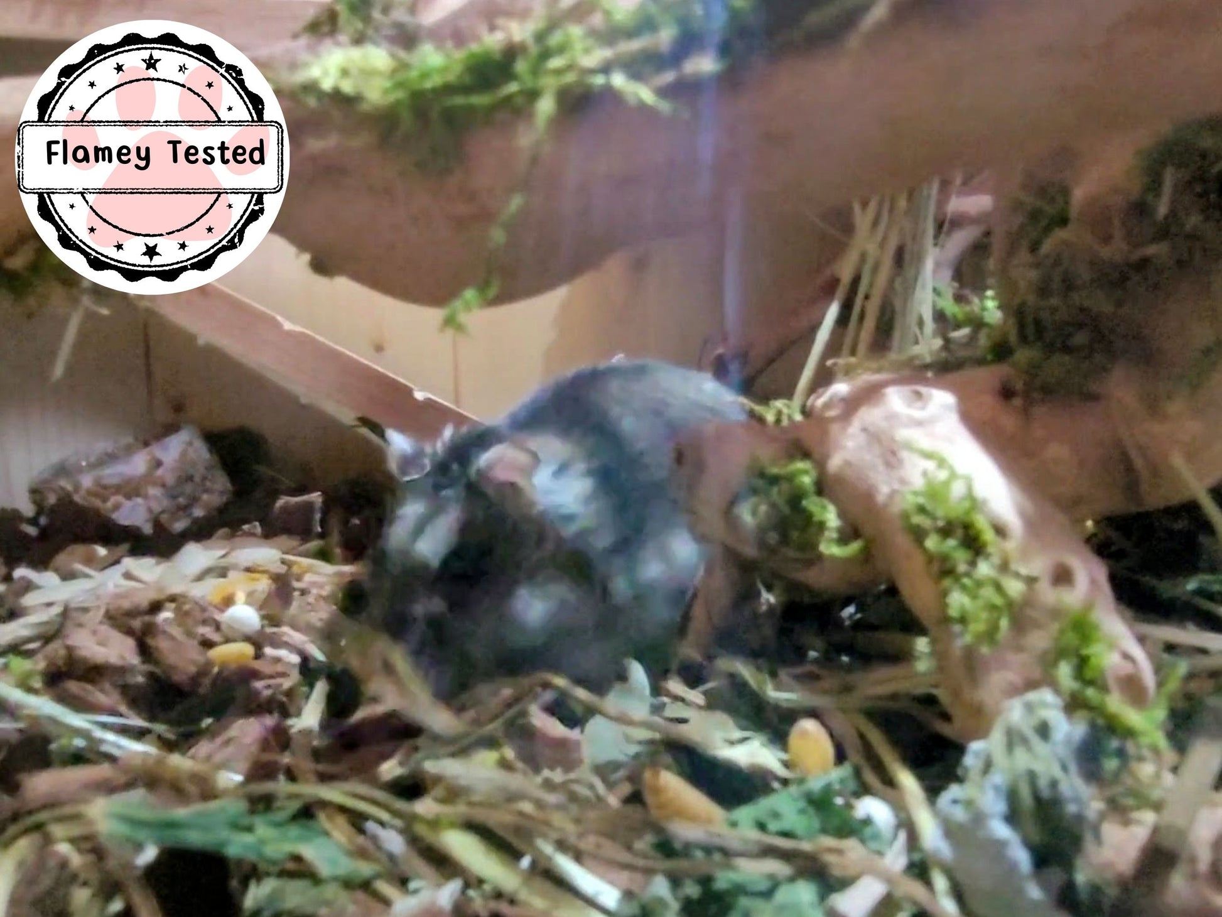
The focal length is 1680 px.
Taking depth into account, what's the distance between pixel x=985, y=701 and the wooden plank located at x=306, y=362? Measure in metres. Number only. 0.185
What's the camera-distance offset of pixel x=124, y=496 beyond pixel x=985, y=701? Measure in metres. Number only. 0.148
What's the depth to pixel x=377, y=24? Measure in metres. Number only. 0.246
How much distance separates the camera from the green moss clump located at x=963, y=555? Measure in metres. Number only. 0.238
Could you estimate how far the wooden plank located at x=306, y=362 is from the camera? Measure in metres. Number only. 0.368
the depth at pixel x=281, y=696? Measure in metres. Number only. 0.276
